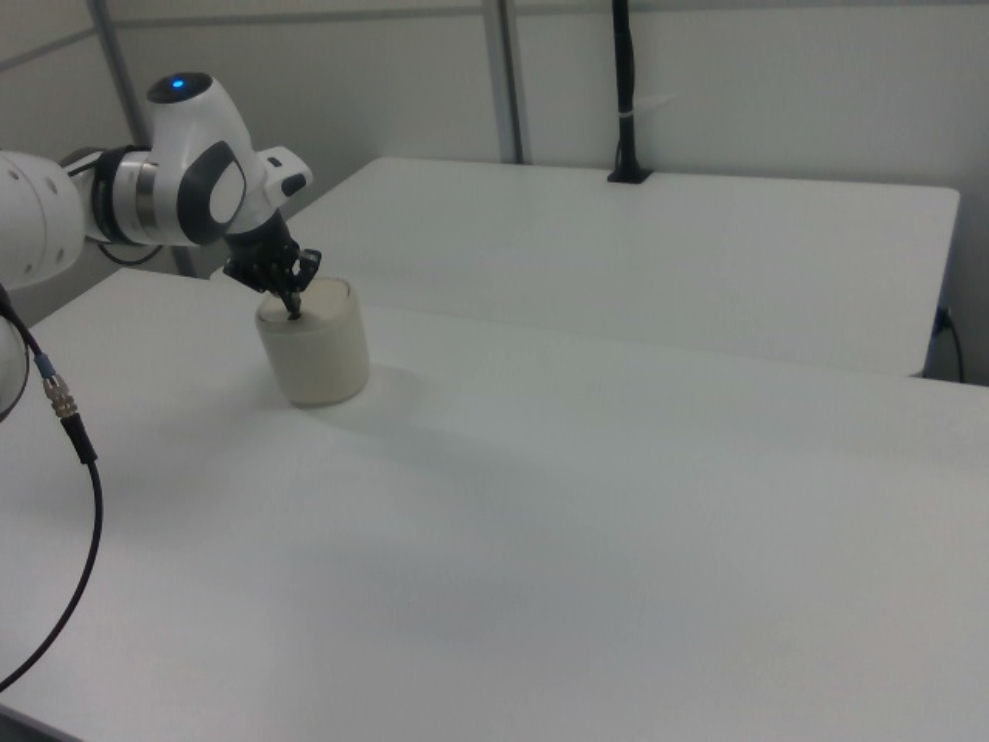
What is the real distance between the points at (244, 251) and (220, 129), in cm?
17.8
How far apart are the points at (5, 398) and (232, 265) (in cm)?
58.7
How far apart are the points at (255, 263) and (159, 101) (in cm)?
25.6
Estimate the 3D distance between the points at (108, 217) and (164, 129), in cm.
10.7
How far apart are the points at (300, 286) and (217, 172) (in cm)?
26.8
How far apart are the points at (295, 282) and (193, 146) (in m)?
0.284
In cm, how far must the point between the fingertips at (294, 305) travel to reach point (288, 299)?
2.8
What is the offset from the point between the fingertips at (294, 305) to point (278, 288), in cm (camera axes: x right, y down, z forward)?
-1.1, -1.9, -4.3
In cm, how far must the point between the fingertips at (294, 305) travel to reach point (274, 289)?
4.9
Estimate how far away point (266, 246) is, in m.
1.126
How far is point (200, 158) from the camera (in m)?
0.959
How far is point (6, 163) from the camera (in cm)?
72.2
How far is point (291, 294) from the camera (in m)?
1.235
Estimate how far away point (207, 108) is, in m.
0.967
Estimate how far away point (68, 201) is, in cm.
75.7
